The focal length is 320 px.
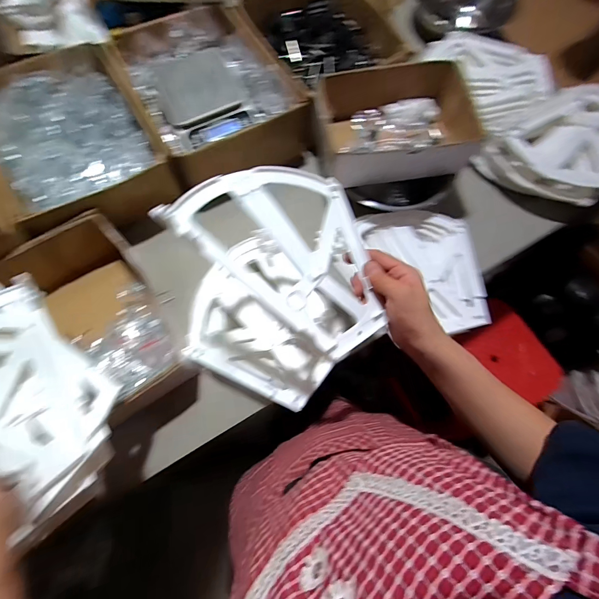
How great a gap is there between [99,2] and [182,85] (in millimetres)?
327

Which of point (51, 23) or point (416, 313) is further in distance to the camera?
point (51, 23)

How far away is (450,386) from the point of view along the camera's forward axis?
373 mm

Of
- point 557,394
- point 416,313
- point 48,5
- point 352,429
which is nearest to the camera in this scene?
point 416,313

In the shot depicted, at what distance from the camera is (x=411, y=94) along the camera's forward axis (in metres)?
0.60

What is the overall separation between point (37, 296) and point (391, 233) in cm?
55.9

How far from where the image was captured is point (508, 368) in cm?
93.6

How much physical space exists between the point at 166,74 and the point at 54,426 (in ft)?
2.05

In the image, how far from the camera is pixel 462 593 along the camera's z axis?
0.566 feet

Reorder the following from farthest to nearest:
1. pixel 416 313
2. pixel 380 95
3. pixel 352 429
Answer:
pixel 380 95, pixel 352 429, pixel 416 313

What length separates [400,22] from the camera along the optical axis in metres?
0.84

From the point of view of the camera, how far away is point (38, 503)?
1.037 ft

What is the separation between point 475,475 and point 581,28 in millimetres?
1236

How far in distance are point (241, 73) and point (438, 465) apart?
719 mm

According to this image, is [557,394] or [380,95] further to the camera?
[557,394]

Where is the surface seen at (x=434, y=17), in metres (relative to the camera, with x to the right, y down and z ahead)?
(0.352, -0.739, 0.845)

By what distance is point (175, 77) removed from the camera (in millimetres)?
611

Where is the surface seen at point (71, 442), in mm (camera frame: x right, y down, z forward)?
(-244, 153, 346)

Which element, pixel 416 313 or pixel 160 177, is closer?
pixel 416 313

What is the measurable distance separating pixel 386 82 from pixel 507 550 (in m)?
0.66

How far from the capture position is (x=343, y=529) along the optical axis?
0.25 metres

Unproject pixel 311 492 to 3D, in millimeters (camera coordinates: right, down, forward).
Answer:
(12, 185, 309)

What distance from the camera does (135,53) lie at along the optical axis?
0.63m
